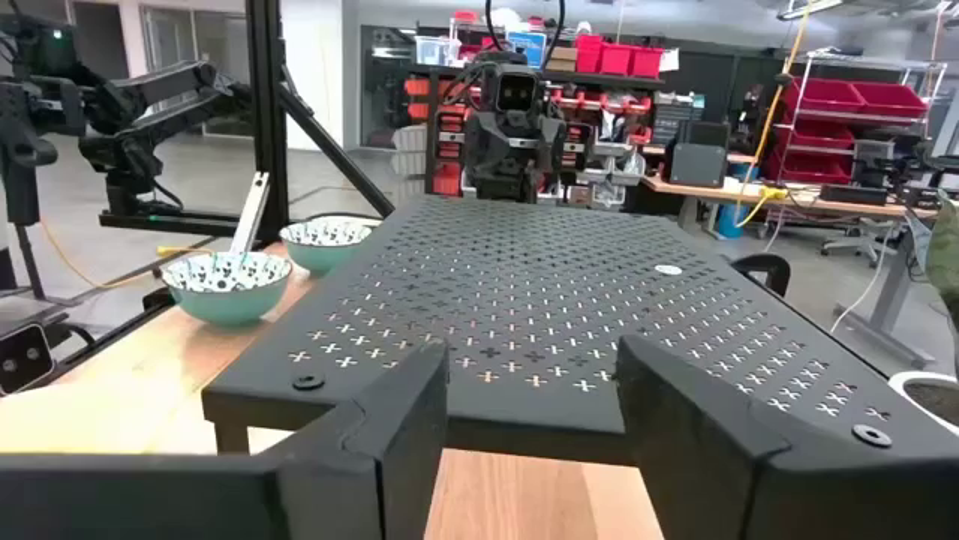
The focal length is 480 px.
**Which side of the image would the plant pot at x=926, y=389 move toward on its way to the patterned bowl at x=207, y=291, the left or the right?**
left

**Vertically in the image, from the patterned bowl at x=207, y=291 to the plant pot at x=926, y=389: up or down?**
down

